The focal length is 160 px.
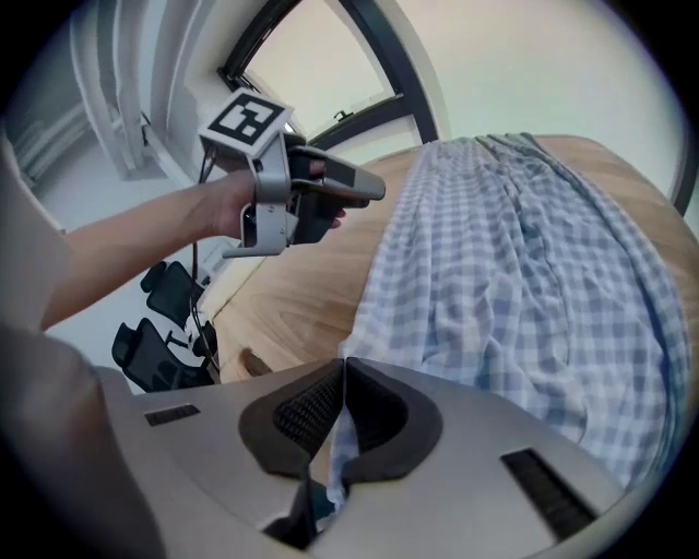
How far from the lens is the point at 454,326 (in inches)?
4.56

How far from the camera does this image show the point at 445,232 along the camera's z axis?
0.18 m

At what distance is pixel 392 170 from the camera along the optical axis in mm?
385

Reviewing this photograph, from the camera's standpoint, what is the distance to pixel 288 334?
20.1cm

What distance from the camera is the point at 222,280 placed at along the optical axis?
52.6cm

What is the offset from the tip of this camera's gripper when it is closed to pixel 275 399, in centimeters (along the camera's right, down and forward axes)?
(-2.3, -0.2, -5.0)

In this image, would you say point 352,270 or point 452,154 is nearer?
point 352,270

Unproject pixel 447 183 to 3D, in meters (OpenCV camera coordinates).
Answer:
(0.172, -0.159, 0.236)

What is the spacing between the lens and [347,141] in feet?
2.58

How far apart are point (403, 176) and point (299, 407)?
1.391ft

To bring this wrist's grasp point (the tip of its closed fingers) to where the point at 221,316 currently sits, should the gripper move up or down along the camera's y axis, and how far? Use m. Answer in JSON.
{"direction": "down", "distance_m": 0.046}

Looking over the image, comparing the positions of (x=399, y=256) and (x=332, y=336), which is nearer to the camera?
(x=332, y=336)

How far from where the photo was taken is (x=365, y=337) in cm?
14.2

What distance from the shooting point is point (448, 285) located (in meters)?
0.14

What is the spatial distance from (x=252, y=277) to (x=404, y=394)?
0.41 metres

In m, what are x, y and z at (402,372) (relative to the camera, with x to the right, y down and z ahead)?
(0.031, 0.054, 0.082)

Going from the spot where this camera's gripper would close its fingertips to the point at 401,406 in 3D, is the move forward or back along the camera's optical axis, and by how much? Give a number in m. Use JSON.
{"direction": "back", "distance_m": 0.049}

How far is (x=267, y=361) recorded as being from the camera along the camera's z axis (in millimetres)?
189

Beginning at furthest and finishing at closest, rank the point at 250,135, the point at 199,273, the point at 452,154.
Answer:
1. the point at 199,273
2. the point at 452,154
3. the point at 250,135

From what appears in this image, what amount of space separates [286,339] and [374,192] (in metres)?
0.20

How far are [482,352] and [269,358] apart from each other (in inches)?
8.95

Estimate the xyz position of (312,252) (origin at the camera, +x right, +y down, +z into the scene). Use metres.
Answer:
(-0.062, -0.044, 0.300)

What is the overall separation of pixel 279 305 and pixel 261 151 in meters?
0.21

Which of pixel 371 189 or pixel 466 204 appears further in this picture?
pixel 466 204

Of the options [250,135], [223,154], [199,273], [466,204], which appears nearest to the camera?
[250,135]

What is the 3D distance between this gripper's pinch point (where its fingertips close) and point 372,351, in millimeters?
43

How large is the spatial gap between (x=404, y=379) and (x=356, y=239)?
214 mm
